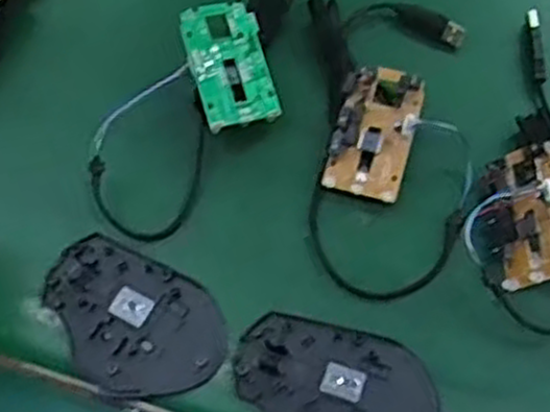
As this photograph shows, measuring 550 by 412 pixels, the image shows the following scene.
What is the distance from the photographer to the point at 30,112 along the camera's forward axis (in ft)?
1.778

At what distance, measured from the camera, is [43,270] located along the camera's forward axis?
48.9 centimetres

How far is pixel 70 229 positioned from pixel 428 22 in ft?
0.847

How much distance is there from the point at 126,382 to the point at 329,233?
0.140 m

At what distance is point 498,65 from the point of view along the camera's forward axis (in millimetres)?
510

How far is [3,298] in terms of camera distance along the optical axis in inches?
19.03

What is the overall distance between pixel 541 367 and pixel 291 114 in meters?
0.211

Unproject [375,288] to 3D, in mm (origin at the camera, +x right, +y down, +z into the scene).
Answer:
(57, 47, 470)

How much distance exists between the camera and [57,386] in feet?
1.513

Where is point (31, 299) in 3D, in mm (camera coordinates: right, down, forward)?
(-137, 53, 481)

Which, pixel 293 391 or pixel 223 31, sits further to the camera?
pixel 223 31

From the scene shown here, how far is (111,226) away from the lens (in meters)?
0.494

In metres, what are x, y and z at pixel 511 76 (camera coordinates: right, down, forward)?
(0.148, -0.081, 0.505)

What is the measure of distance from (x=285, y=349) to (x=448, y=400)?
0.300 feet

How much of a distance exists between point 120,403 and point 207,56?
20.7 cm

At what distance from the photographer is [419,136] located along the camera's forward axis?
0.483 m

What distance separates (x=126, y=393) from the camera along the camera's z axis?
1.497ft

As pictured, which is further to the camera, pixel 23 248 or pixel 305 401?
pixel 23 248

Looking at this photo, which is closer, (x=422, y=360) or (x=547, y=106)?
(x=422, y=360)

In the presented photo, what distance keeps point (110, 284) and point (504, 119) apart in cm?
25.3

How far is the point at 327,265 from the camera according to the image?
18.89 inches
